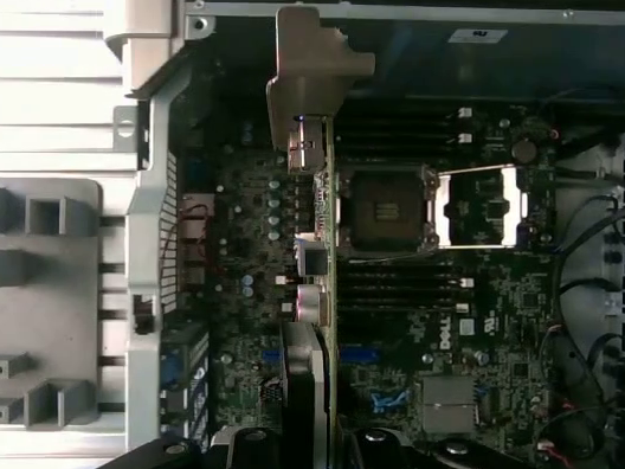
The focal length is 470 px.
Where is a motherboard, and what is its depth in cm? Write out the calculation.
Position in the image: (440, 190)
Edges: (187, 269), (548, 281)
Span in the image = √((548 - 187)² + (281 - 269)²) = 361 px
Real span ≈ 29.7 cm
Distance from the camera = focal length · real span / span in the image = 470 · 29.7 / 361 = 38.7 cm
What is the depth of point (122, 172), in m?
0.397
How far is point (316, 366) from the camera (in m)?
0.132
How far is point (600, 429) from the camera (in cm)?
36.7
